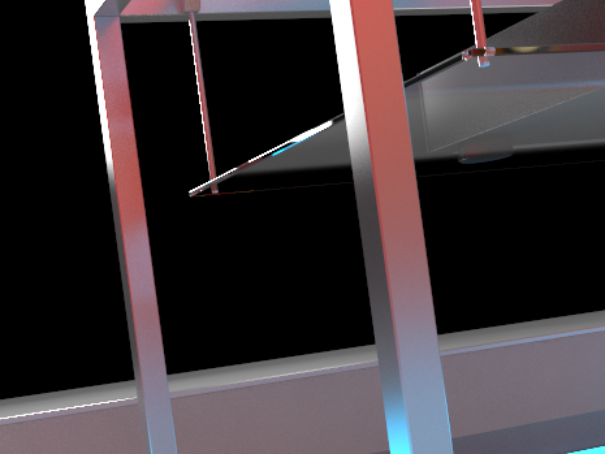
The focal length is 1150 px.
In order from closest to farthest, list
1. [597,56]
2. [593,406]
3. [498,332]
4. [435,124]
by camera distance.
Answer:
[597,56] < [435,124] < [593,406] < [498,332]

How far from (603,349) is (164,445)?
4.10ft

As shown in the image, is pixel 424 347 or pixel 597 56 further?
pixel 597 56

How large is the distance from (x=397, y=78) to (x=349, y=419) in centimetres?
136

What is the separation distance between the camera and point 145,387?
1.07m

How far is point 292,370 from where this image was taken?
206 cm

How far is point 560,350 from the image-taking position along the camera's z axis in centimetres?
208

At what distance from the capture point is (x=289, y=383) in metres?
1.88

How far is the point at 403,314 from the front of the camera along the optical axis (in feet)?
1.96

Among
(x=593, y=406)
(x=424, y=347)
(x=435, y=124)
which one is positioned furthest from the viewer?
(x=593, y=406)

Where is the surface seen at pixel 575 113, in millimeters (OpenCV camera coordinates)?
(215, -89, 919)

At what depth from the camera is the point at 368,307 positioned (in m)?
2.83

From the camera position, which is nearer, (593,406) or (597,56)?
(597,56)

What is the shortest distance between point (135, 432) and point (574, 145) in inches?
36.0

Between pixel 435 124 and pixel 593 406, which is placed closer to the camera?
pixel 435 124

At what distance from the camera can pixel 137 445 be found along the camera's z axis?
1.77 m

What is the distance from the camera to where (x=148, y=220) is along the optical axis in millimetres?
2647

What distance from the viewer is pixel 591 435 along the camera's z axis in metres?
2.33

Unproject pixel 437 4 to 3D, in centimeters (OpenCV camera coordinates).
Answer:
(14, -24, 124)

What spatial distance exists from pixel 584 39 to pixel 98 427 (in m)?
1.08

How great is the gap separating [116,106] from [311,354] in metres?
1.69

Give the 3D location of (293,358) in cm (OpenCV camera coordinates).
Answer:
(-2, 30, 263)

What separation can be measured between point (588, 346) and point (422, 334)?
1589mm
